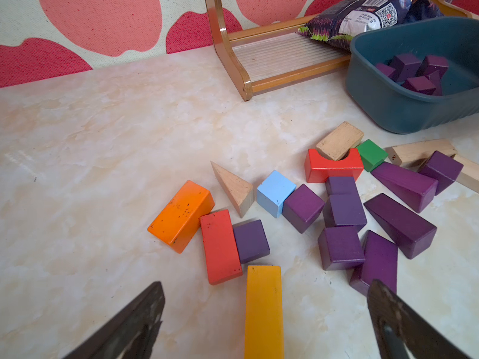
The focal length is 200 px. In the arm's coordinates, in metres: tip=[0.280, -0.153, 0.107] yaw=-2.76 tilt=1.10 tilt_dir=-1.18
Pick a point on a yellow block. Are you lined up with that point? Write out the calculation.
Yellow block: pixel (263, 320)
Where the gripper would land, going straight down: (264, 305)
Gap right in the picture ≈ -0.001 m
Gap up in the picture ≈ -0.009 m
Picture right, in the arm's axes = (cos(yaw), sin(yaw)) = (cos(-2.76), sin(-2.76)) = (-0.928, -0.372)
Picture up, in the arm's axes = (-sin(yaw), cos(yaw)) = (0.372, -0.928)
Move = gap right × picture right + gap up × picture up = -0.001 × (-0.928, -0.372) + (-0.009) × (0.372, -0.928) = (-0.002, 0.009) m
Goal = tip + move = (0.280, -0.153) + (-0.002, 0.009) = (0.278, -0.144) m
Distance to move = √((-0.002)² + 0.009²) = 0.009 m
Lined up (within 0.02 m)? 0.009 < 0.02, so yes
